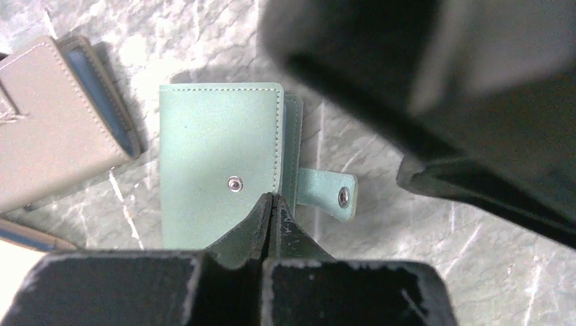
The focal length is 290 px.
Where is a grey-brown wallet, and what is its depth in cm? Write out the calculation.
Pixel: (68, 137)
Opposite edges: (17, 51), (73, 184)
Size in the image = sqrt((73 - 17)^2 + (184 - 51)^2) = 144 px
Real size: about 7.7 cm
Distance = focal length * real size / size in the image = 290 * 7.7 / 144 = 15.5 cm
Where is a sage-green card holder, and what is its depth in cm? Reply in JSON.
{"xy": [231, 123], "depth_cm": 15.2}
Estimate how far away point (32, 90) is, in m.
0.158
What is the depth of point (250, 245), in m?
0.082
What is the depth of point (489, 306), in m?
0.171
